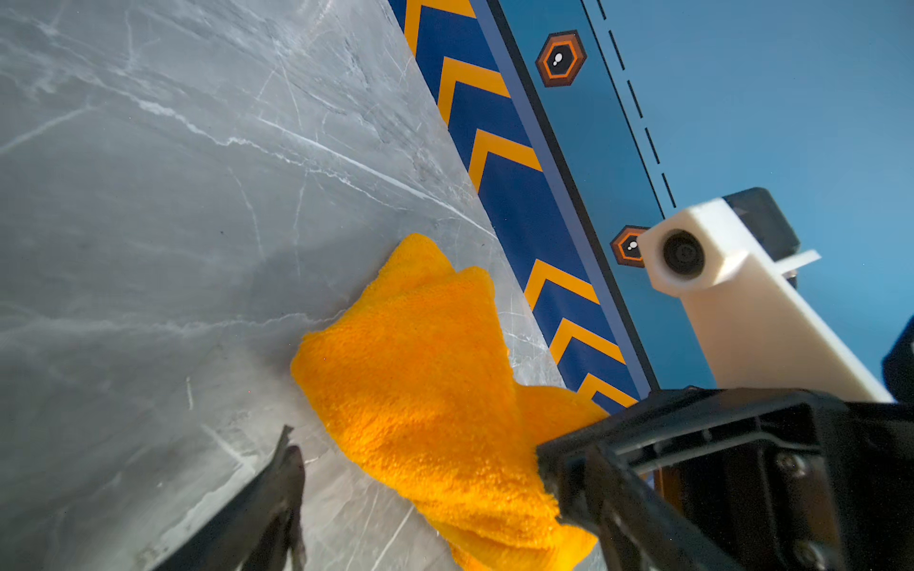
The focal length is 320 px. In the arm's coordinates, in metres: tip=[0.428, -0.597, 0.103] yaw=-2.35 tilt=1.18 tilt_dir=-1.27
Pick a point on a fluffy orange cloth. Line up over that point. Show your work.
Fluffy orange cloth: pixel (420, 403)
Spot straight below the gripper: (347, 461)
Error right in the picture ~ 0.018 m
Error up in the picture ~ 0.020 m
Picture right, in the arm's axes = (cos(yaw), sin(yaw)) = (cos(-2.35), sin(-2.35)) = (-0.703, -0.711)
Picture up, in the arm's axes = (-sin(yaw), cos(yaw)) = (0.711, -0.703)
Move = error right * picture right + error up * picture up = 0.018 * (-0.703, -0.711) + 0.020 * (0.711, -0.703) = (0.002, -0.027) m
New position = tip + move = (0.428, -0.597) + (0.002, -0.027) = (0.430, -0.624) m
Distance to move = sqrt(0.002**2 + (-0.027)**2) = 0.027 m
Already lined up (within 0.02 m)? 0.027 >= 0.02, so no
